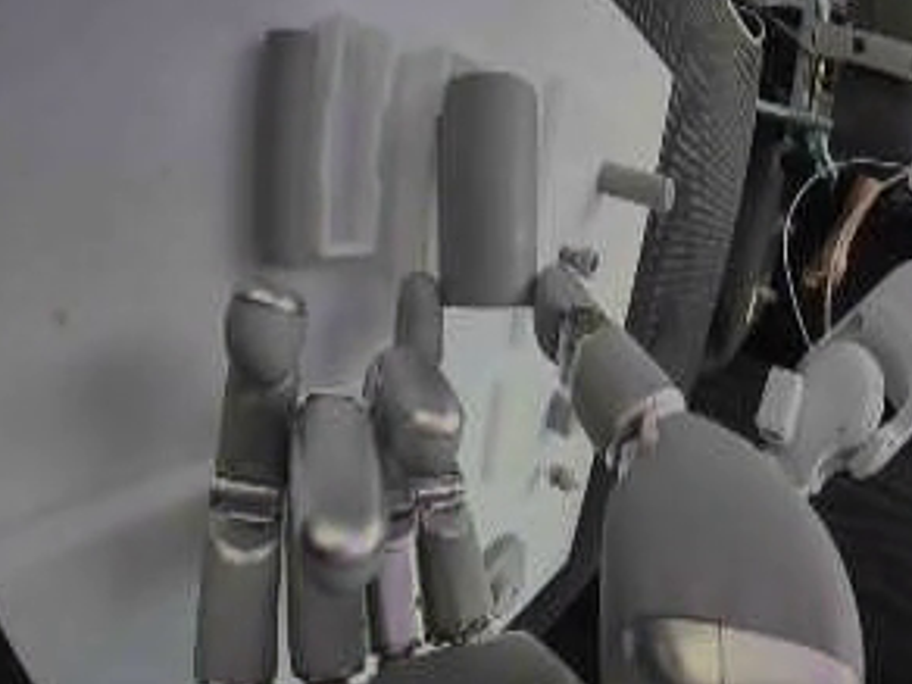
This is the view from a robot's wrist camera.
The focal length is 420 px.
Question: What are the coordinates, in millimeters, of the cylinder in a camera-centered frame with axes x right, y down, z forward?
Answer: [-4, -50, 123]

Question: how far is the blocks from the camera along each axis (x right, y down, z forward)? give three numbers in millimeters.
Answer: [-47, -57, 105]

